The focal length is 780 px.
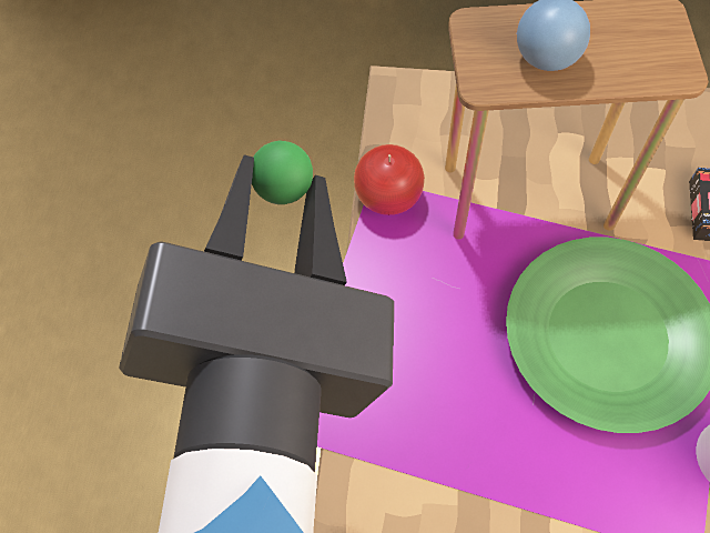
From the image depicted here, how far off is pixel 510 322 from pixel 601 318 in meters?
0.096

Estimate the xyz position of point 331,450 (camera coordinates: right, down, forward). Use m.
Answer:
(-0.023, 0.173, 0.733)

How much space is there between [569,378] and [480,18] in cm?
34.7

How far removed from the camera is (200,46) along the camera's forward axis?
6.992 ft

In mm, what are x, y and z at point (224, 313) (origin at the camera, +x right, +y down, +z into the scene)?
(-66, 24, 392)

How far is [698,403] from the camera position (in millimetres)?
723

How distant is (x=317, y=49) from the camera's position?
2.114 meters

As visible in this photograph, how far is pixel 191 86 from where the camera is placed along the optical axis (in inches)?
81.46

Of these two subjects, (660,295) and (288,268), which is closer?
(660,295)

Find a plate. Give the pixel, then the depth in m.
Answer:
[611, 334], 0.772 m

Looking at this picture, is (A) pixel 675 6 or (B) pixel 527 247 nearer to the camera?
(A) pixel 675 6

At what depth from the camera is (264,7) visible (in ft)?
7.183

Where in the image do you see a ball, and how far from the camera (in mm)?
(553, 33), 589 mm

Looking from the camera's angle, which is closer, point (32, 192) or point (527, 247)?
point (527, 247)

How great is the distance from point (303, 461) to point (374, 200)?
46.1 centimetres

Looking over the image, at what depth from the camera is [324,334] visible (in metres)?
0.407

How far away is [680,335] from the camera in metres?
0.765

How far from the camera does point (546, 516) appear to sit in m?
0.701

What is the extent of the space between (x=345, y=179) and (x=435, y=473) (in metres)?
1.273
